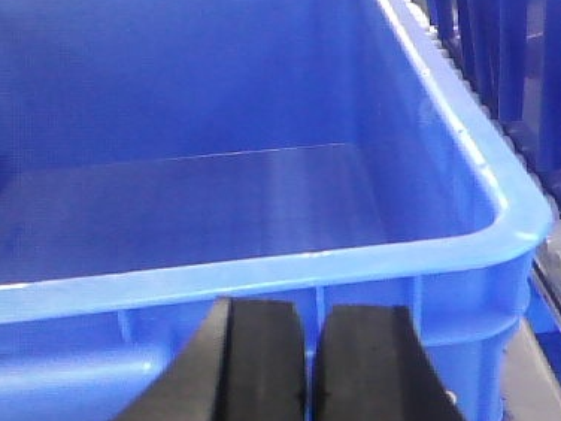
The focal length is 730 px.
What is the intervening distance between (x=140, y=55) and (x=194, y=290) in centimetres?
42.7

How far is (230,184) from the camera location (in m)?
0.583

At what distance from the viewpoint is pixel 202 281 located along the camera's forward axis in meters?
0.192

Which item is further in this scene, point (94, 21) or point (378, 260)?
point (94, 21)

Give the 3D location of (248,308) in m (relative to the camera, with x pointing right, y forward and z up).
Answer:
(-0.005, 0.121, -0.016)

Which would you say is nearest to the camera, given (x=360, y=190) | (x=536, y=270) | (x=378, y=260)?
(x=378, y=260)

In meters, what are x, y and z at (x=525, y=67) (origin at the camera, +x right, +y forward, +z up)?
(0.194, 0.577, 0.113)

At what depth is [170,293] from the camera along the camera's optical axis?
189mm

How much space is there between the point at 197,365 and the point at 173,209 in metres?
0.465

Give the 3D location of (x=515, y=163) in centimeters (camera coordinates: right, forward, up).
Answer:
(7.6, 23.6, 1.5)

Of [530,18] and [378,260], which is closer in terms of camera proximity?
[378,260]

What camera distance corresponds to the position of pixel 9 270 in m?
0.509

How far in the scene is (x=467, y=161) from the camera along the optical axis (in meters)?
0.245

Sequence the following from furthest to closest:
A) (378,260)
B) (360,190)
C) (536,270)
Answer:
(360,190)
(536,270)
(378,260)

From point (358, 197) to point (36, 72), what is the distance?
27.5 cm

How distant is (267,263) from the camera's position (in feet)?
0.638

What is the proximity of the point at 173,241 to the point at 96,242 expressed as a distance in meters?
0.057

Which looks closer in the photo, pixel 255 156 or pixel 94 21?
pixel 94 21

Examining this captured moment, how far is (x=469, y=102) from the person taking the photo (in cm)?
28.7

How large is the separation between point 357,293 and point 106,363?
0.070m

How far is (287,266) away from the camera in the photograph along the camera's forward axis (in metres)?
0.192

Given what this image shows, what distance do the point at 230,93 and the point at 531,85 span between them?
239 mm

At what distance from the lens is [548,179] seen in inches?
22.11
